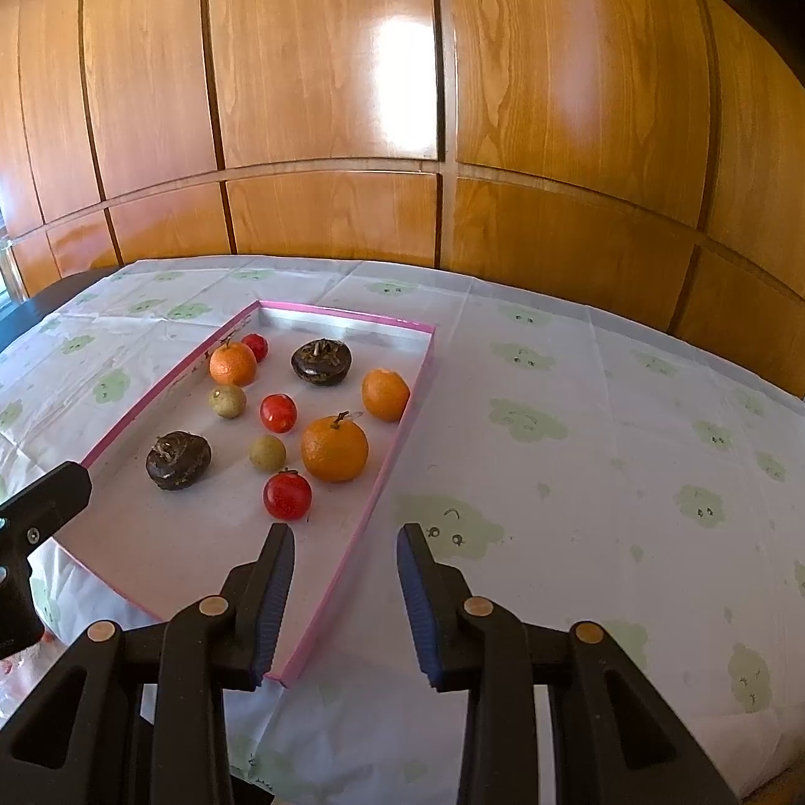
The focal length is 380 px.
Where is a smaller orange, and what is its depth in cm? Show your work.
Position in the image: (384, 394)
Endpoints: (376, 418), (392, 370)
Size in the image = sqrt((392 - 376)^2 + (418 - 370)^2) = 51 px
True size ≈ 3.6 cm
Distance from the camera = focal length * true size / size in the image = 380 * 3.6 / 51 = 26.8 cm
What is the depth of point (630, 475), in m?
0.234
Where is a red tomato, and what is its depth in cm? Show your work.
Position in the image: (286, 494)
Endpoints: (262, 494), (312, 494)
Size in the image = 312 - 262 = 50 px
True size ≈ 2.9 cm
Distance from the camera = focal length * true size / size in the image = 380 * 2.9 / 50 = 22.0 cm
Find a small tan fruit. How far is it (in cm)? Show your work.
Position in the image: (267, 452)
Endpoints: (249, 450), (286, 457)
Size in the image = sqrt((286 - 249)^2 + (457 - 450)^2) = 38 px
True size ≈ 2.4 cm
Distance from the camera = focal length * true size / size in the image = 380 * 2.4 / 38 = 24.0 cm
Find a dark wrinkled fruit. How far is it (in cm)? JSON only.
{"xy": [178, 459], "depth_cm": 22.0}
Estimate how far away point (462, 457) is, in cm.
25.7
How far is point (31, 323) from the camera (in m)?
0.547
